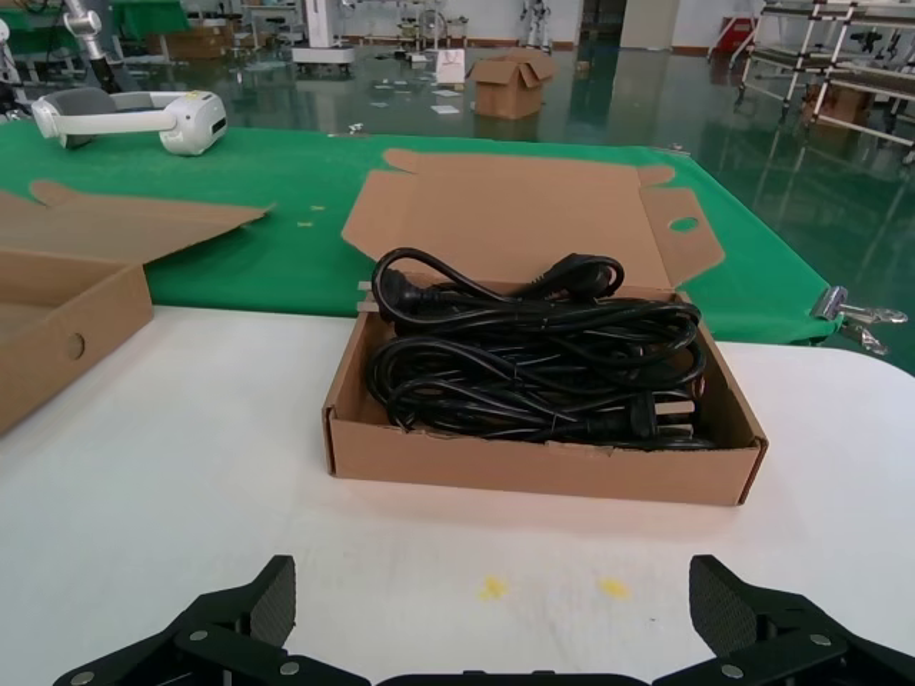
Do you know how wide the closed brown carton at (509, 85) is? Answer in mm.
438 mm
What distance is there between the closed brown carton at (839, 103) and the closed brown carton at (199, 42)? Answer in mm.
5554 mm
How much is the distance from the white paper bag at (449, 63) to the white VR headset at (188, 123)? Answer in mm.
4562 mm
